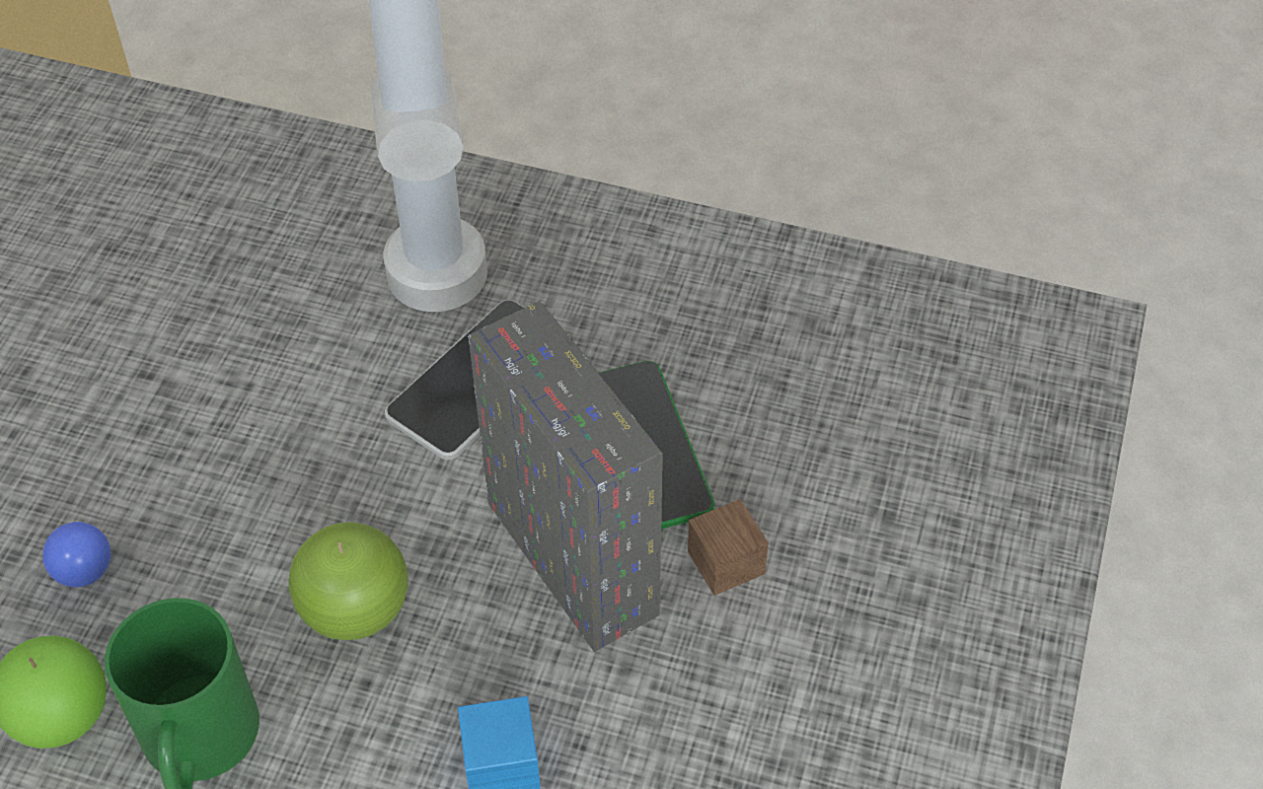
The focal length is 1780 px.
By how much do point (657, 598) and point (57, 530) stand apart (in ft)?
1.424

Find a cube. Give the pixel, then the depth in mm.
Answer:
(727, 546), 1268 mm

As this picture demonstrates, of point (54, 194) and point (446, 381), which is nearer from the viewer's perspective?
point (446, 381)

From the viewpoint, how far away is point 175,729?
1.134 metres

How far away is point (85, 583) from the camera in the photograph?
1279mm

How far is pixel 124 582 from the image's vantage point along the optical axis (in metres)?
1.301

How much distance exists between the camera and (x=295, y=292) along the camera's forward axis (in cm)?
147.1

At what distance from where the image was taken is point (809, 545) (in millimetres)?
1319

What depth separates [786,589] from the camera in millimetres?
1296

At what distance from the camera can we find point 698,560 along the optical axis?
1.298m

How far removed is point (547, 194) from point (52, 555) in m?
0.521

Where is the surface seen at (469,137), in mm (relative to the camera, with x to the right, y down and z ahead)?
(-251, -397, 2748)

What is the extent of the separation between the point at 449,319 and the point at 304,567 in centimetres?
30.0

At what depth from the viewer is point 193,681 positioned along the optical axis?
124.7 cm

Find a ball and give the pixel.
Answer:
[76, 554]

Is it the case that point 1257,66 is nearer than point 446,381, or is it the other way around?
point 446,381

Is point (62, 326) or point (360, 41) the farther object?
point (360, 41)

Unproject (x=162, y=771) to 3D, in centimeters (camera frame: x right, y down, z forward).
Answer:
(-29.7, 23.9, 112.4)

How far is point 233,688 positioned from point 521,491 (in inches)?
9.27
